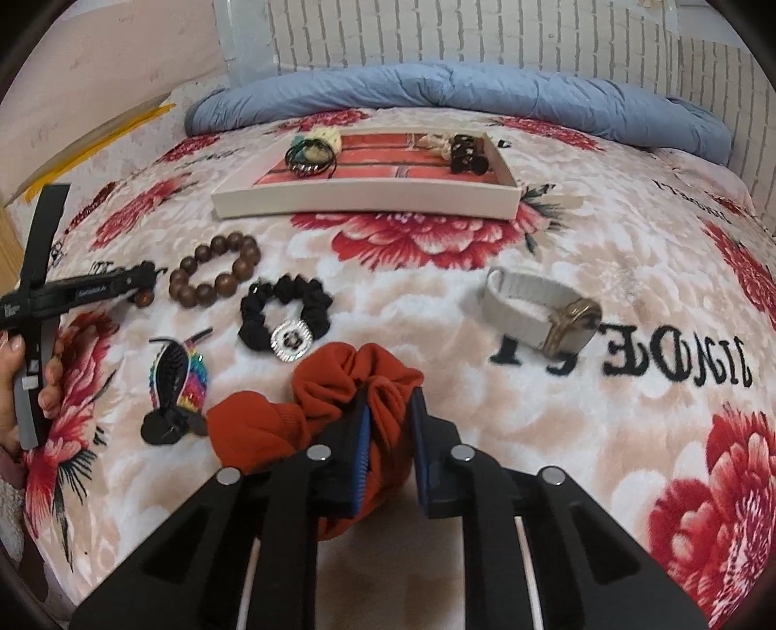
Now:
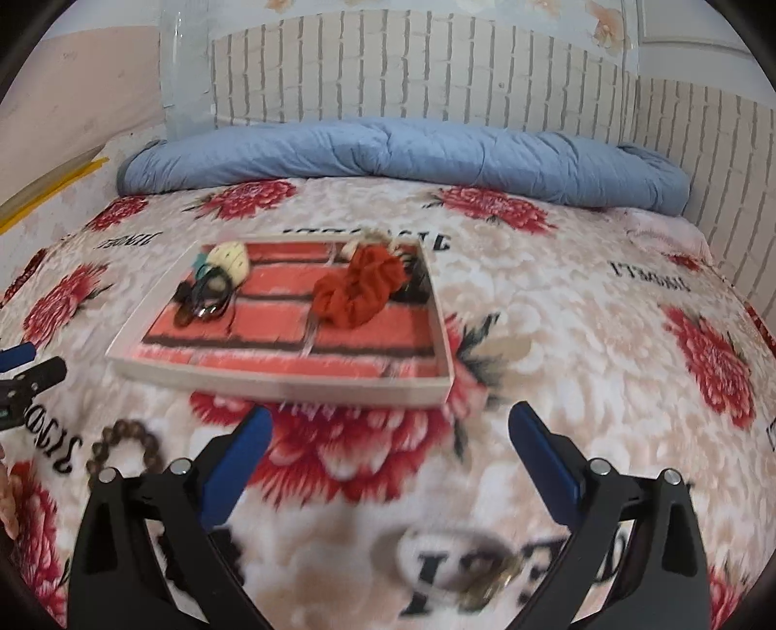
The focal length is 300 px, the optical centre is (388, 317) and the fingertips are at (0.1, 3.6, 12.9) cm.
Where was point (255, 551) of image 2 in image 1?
[347, 303]
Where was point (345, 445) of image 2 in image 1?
[434, 235]
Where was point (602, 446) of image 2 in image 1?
[652, 272]
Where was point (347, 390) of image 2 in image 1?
[437, 191]
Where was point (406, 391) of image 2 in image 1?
[482, 190]
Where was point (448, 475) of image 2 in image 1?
[524, 260]
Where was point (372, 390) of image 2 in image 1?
[455, 187]
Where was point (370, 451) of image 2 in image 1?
[456, 240]
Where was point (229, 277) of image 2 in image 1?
[328, 145]
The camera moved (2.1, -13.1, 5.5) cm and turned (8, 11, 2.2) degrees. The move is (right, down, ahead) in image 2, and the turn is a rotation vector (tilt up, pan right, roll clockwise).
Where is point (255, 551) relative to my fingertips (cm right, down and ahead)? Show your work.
In image 1: (347, 303)
Lens distortion: too large to triangulate
Estimated depth ~ 13.4 cm
Right of the camera ~ -8.6 cm
Down from the camera ~ 15.1 cm
Offset = (right, down, depth) - fingertips = (-8.6, 15.1, 13.4) - (0.1, 3.6, 12.9) = (-8.7, 11.5, 0.5) cm
Would the fingertips close on that exact spot? no
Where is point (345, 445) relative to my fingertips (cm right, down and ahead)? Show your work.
In image 1: (434, 235)
Lens distortion: too large to triangulate
Estimated depth ~ 20.7 cm
Right of the camera ~ -3.2 cm
Down from the camera ~ 9.5 cm
Offset = (right, down, depth) - fingertips = (-3.2, 9.5, 20.7) - (0.1, 3.6, 12.9) = (-3.3, 5.9, 7.8) cm
Would the fingertips close on that exact spot? no
